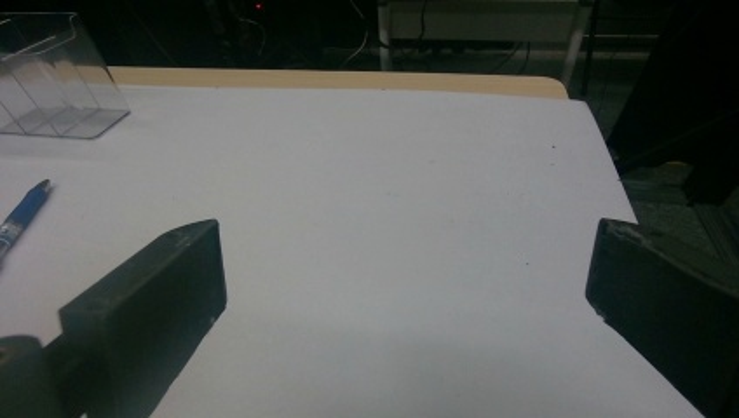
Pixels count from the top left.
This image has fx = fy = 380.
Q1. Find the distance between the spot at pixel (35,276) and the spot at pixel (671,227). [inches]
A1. 53.6 in

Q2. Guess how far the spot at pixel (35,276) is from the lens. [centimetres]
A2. 24.9 cm

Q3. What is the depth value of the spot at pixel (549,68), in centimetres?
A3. 173.2 cm

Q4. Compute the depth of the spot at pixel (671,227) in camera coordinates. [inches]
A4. 42.2 in

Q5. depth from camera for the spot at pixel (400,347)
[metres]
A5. 0.197 m

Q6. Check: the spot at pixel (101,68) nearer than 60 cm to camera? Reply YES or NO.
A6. YES

